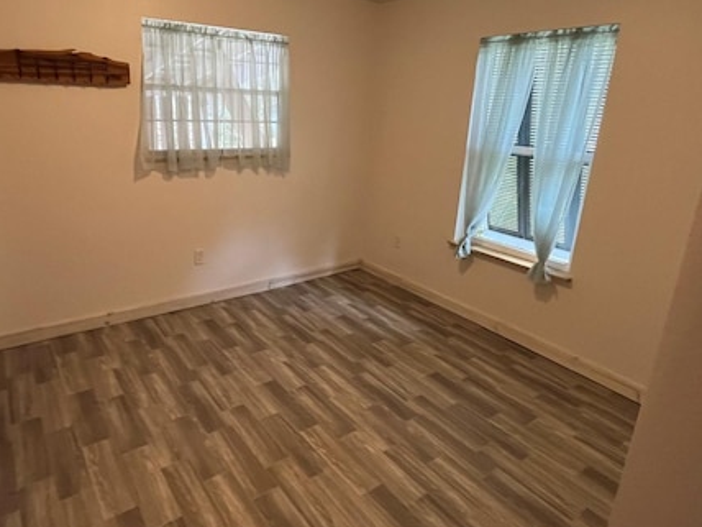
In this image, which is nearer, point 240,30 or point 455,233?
point 240,30

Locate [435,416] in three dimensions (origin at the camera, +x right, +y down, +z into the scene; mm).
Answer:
(411, 768, 2364)

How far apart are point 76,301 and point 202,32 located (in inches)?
76.5

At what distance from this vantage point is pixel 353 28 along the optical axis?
11.4ft

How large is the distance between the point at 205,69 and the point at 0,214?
1.52 meters

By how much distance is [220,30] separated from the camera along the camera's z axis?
279cm

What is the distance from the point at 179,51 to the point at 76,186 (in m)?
1.07

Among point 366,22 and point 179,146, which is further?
point 366,22

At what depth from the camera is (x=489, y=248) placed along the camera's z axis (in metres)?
3.30

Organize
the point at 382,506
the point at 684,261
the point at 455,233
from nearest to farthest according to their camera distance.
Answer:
the point at 684,261, the point at 382,506, the point at 455,233

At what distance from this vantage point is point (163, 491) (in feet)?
5.72

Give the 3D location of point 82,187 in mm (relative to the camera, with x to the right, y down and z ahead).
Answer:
(-1675, -472, 2554)

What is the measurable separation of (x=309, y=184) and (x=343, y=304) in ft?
3.41

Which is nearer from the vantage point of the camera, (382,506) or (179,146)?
(382,506)

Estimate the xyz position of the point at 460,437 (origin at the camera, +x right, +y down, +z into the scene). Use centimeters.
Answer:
(50, 82, 223)

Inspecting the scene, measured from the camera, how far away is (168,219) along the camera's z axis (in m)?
2.96

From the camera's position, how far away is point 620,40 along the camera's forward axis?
2.39m

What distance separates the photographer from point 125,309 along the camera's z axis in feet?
9.66

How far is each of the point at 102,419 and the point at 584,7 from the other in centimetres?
333

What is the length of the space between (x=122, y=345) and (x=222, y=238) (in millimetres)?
1033

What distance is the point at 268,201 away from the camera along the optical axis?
345 cm

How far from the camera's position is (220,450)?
1975 mm

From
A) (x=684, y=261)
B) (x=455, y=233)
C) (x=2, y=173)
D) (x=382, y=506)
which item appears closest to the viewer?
(x=684, y=261)
